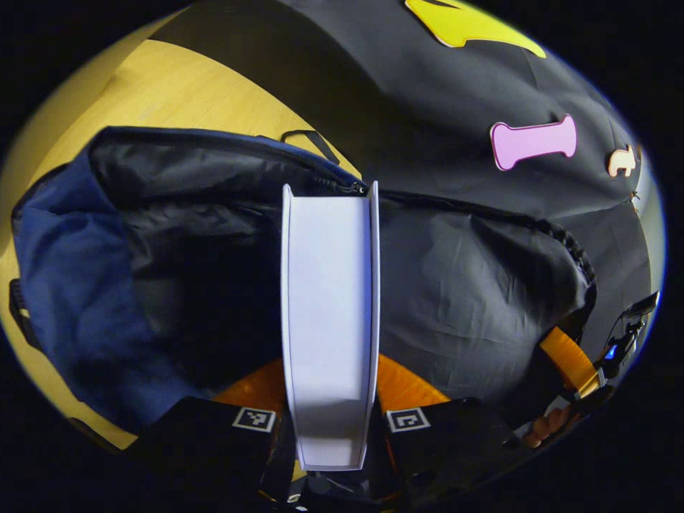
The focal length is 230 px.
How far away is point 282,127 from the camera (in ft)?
1.129

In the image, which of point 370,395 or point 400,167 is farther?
point 400,167

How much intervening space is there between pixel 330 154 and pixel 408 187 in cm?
28.5

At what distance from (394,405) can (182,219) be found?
0.209m

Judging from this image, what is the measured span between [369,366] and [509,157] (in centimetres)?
58.4

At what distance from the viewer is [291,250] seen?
95 mm

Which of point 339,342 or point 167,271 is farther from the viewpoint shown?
point 167,271

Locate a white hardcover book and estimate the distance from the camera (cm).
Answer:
(330, 313), 9.2 cm

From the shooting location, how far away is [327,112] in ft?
1.220

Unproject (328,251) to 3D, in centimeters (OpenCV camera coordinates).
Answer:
(-0.6, -0.3, 9.6)

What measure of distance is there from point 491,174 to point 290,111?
1.688 ft

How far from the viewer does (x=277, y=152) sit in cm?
14.6

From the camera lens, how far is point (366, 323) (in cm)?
9.1

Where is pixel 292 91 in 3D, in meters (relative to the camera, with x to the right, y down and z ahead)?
(-0.088, -0.354, 0.308)

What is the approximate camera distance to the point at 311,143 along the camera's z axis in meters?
0.405

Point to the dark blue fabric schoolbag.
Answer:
(83,284)

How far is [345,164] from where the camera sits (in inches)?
21.58

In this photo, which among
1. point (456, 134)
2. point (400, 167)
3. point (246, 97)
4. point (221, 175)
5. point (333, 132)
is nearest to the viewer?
point (221, 175)

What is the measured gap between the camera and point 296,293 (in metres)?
0.092
